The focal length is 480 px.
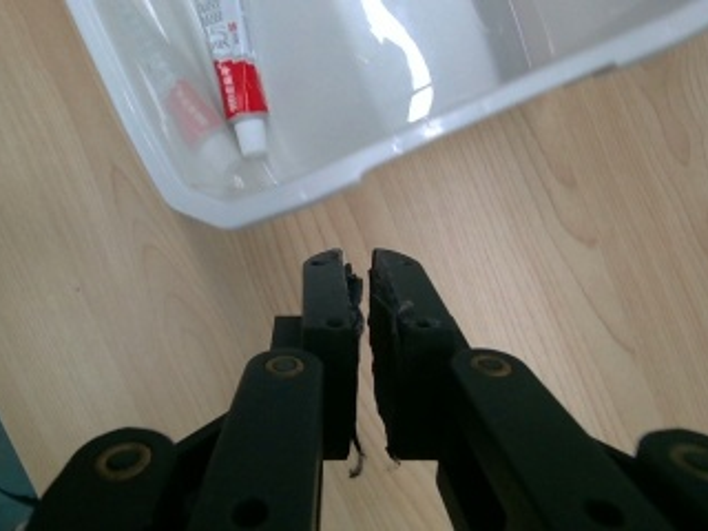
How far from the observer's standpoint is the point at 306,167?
0.829 ft

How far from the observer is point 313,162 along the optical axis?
0.830 feet

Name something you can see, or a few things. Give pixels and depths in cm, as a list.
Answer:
- toothpaste tube (233, 71): 22.6 cm

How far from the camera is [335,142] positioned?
0.829ft

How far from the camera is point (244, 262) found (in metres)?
0.260

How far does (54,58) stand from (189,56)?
0.074 m

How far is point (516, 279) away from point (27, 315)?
27.4 cm

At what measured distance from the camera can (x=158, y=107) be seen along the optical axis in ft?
0.800

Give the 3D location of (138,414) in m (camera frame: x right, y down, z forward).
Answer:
(-0.125, 0.086, 0.269)

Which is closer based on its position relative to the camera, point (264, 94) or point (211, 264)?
point (264, 94)

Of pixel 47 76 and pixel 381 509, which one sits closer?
pixel 47 76

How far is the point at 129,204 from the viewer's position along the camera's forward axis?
0.834 feet

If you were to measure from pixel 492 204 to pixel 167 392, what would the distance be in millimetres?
208

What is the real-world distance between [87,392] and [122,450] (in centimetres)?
24.9

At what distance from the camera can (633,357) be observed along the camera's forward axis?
0.273m

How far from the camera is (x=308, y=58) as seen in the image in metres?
0.247

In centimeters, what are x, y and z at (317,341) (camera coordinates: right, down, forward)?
(-0.6, 1.3, 8.1)

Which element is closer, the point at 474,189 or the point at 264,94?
the point at 264,94
